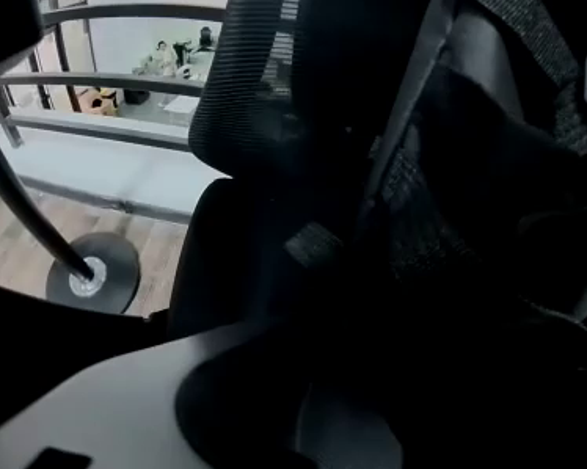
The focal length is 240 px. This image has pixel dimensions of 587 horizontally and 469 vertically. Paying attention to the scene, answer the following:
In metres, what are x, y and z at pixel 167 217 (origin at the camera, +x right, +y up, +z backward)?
(-0.387, 0.044, -0.703)

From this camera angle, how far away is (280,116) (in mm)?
195

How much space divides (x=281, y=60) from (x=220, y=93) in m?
0.060

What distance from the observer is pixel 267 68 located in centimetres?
16.0

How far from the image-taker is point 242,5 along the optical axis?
4.88 inches

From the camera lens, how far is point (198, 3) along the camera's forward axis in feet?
1.048

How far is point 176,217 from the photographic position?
69.9 centimetres

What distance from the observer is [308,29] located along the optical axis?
13.5cm

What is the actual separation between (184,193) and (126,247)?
0.764ft

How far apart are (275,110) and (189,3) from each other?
402 millimetres

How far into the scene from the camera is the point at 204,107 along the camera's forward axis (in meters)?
0.192

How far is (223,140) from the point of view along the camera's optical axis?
22.0 centimetres

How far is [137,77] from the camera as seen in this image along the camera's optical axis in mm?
458

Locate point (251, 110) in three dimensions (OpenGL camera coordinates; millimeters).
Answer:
(-39, 107, -191)

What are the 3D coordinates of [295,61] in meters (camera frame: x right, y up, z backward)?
(-0.003, 0.133, -0.155)
